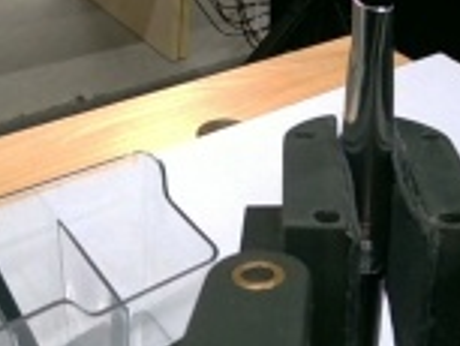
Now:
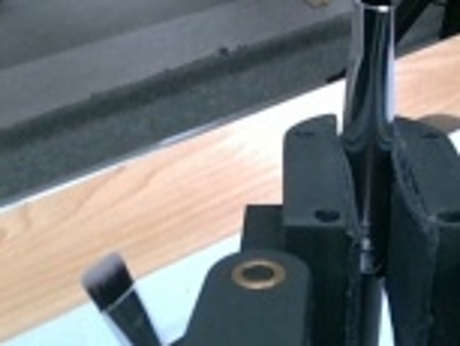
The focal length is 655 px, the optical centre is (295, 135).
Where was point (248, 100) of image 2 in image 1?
hidden
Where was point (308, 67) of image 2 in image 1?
hidden
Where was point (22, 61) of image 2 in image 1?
out of view
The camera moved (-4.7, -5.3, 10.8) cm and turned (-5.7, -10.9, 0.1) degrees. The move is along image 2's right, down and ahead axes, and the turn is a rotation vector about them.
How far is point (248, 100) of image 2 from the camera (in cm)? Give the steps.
Same point in image 1: hidden, so can't triangulate
Depth by eye ≈ 141.6 cm
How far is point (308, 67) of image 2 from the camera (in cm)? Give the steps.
Same point in image 1: hidden, so can't triangulate
Depth by eye ≈ 151.2 cm
